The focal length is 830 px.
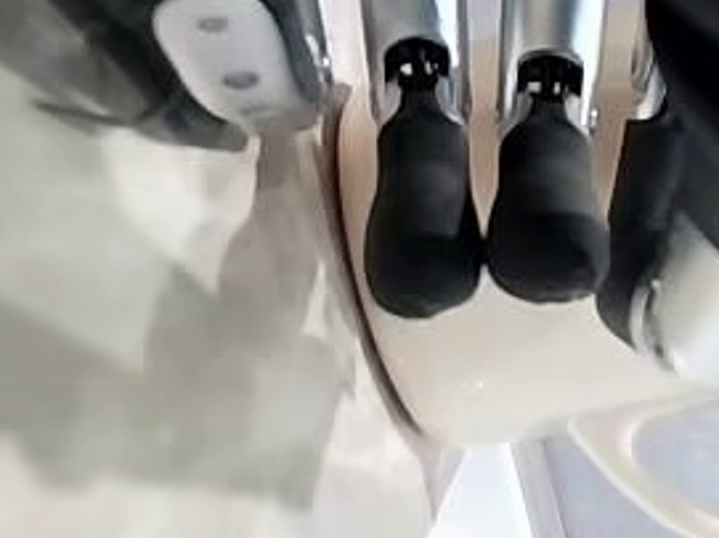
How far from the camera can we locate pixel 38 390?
0.290 ft

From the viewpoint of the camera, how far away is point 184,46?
0.100 metres

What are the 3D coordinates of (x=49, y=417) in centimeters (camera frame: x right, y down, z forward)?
(-2.9, 1.4, 8.9)

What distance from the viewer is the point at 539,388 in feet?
0.534

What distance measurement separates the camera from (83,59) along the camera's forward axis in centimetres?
10.2

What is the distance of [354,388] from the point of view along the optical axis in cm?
16.1

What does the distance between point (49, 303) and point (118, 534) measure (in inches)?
1.01

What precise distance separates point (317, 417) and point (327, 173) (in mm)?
47

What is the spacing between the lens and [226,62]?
0.104 m

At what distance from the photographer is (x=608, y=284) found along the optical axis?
121mm

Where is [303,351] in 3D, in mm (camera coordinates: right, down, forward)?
(-9, 14, 144)

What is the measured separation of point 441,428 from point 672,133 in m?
0.088

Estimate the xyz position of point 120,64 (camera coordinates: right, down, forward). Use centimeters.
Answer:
(-2.9, -2.6, 10.9)

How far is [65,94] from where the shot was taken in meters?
0.098

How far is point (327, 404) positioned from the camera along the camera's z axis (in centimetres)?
14.9

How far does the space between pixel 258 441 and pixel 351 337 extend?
0.040m

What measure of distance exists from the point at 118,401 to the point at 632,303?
67 millimetres

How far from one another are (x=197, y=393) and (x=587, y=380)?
3.11 inches
